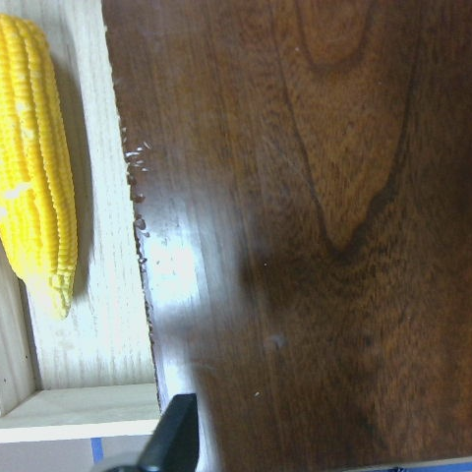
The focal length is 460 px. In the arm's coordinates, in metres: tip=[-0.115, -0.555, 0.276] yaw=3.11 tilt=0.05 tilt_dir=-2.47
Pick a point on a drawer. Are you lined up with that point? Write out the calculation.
Drawer: at (96, 334)
Going straight down, the gripper lands at: (318, 341)
Gap right in the image: about -0.144 m
Gap up in the image: about -0.019 m
Image right, in the arm's axes = (cos(yaw), sin(yaw)) = (cos(3.11), sin(3.11)) = (-1.000, 0.032)
Image up, in the arm's axes = (-sin(yaw), cos(yaw)) = (-0.032, -1.000)
Move = gap right * image right + gap up * image up = -0.144 * (-1.000, 0.032) + (-0.019) * (-0.032, -1.000) = (0.145, 0.014) m
Goal = tip + move = (-0.115, -0.555) + (0.145, 0.014) = (0.030, -0.541) m
Distance to move = sqrt(0.145^2 + 0.014^2) = 0.146 m
Lined up (within 0.02 m)? 0.146 >= 0.02, so no
